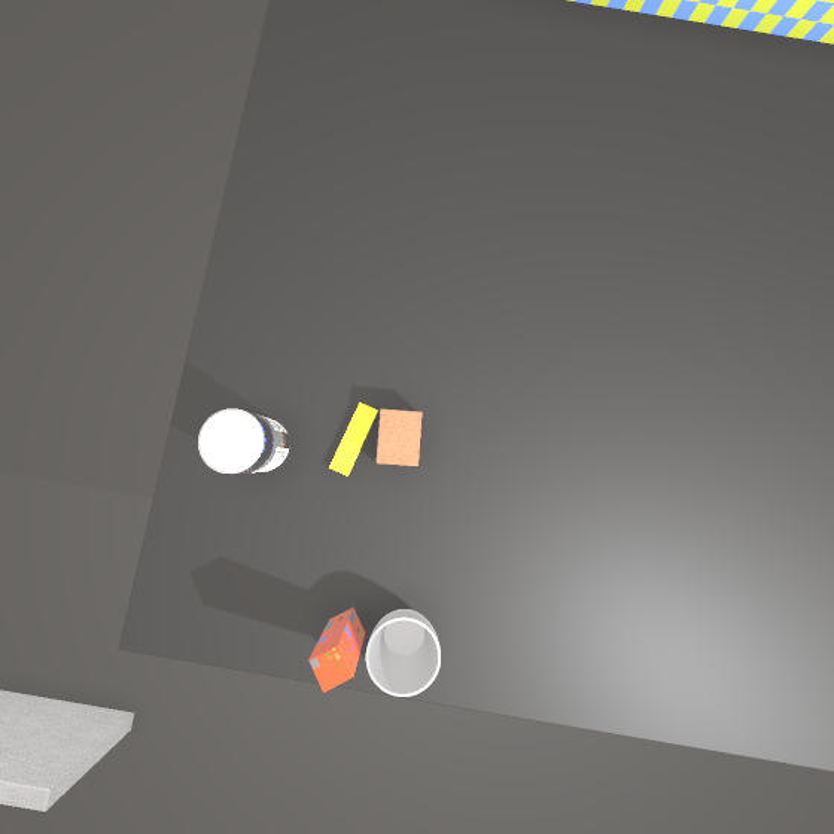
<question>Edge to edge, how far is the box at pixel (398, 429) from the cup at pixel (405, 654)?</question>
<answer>7.0 inches.</answer>
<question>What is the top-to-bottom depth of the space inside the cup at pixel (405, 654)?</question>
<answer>2.6 inches.</answer>
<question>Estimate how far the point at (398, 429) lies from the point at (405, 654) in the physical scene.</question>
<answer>11.6 inches.</answer>
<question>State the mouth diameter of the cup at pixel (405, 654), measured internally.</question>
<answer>3.2 inches.</answer>
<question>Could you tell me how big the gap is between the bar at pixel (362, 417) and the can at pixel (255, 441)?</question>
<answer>2.4 inches.</answer>
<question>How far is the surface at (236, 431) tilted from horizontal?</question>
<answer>0°.</answer>
